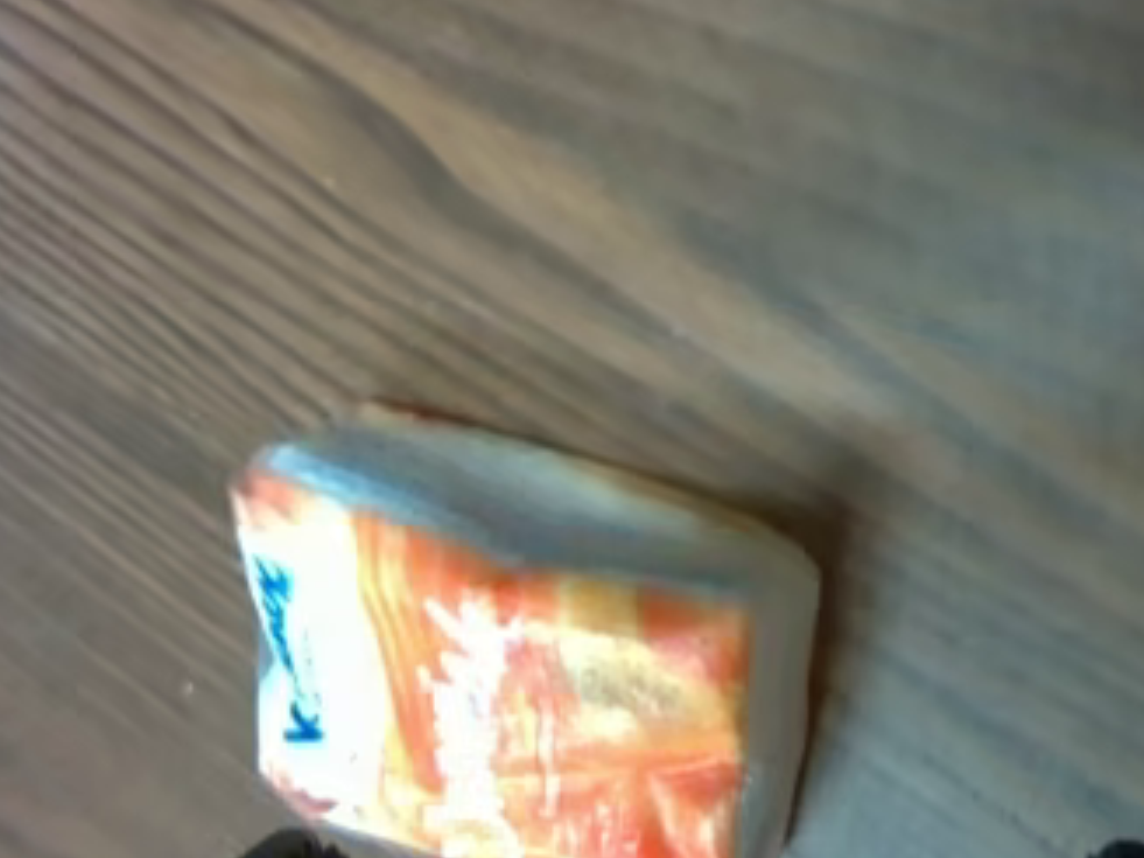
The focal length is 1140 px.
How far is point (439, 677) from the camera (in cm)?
13.7
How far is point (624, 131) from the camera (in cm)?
14.2
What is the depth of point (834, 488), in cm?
14.3
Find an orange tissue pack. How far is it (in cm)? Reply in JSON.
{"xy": [533, 625], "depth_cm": 13.1}
